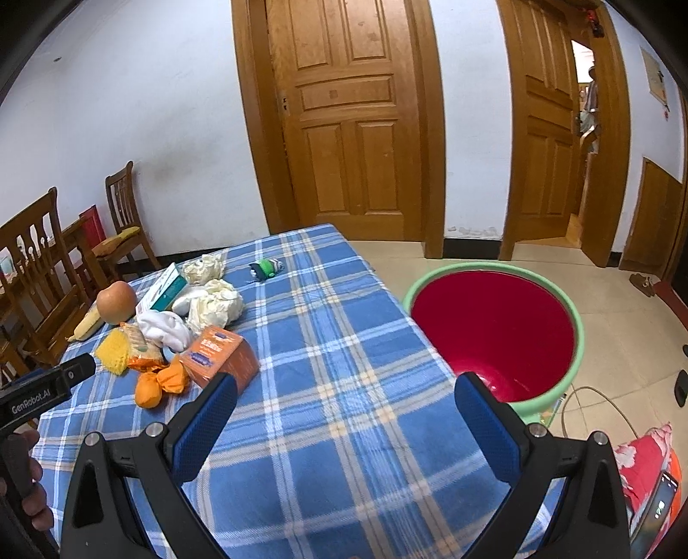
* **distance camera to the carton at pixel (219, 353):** 19 cm
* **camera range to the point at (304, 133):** 129 cm
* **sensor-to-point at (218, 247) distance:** 157 cm
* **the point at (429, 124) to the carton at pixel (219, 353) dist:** 126 cm
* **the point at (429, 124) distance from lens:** 98 cm
